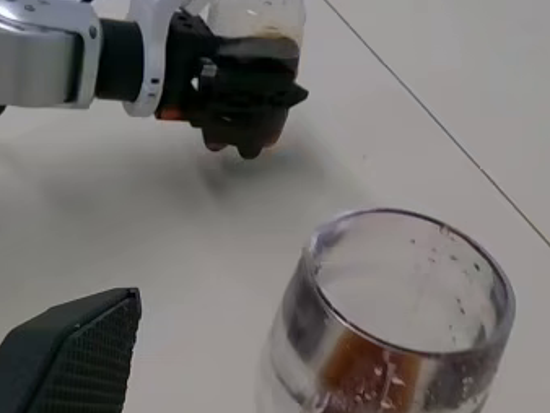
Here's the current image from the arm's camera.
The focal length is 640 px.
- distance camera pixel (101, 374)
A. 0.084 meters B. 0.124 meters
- A
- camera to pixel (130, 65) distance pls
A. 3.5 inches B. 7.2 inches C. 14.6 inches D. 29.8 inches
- C
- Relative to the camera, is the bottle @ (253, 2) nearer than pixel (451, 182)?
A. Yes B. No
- A
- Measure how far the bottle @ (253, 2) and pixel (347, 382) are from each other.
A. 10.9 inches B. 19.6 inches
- A
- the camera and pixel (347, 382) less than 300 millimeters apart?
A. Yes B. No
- A
